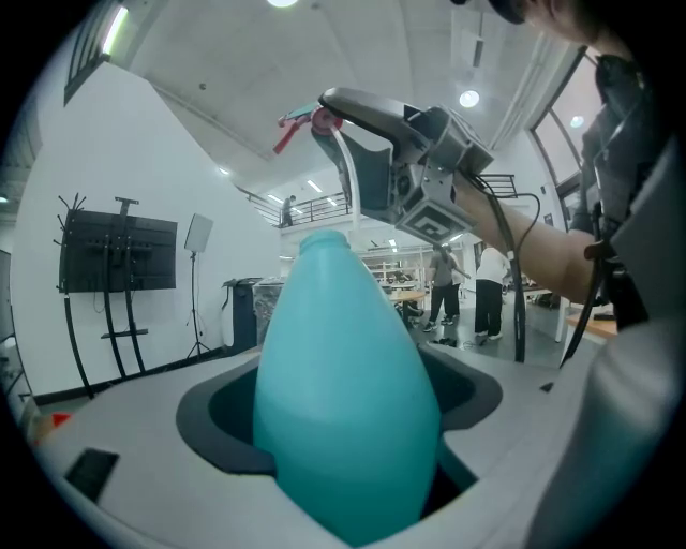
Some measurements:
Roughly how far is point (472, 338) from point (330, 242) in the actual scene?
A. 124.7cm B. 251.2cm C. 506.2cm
B

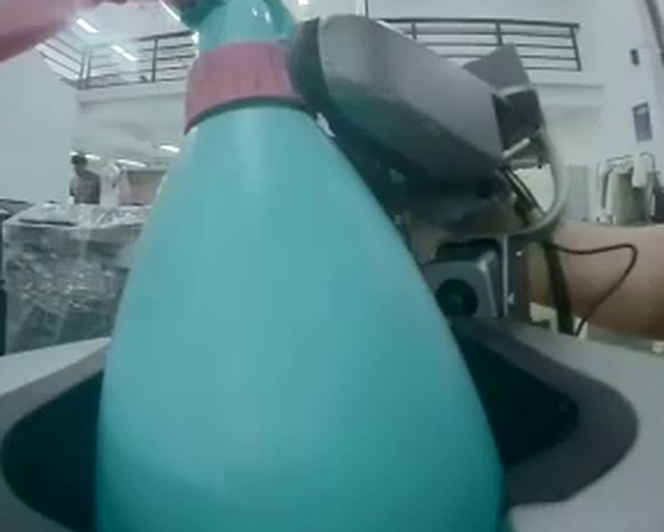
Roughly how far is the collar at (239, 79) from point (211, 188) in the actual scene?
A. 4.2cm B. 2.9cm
B

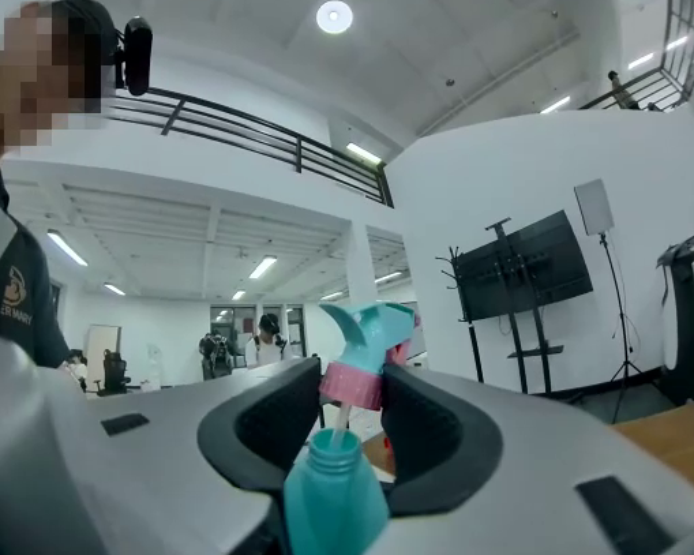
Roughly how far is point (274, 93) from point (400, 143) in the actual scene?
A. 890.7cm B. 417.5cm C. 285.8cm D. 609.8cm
C

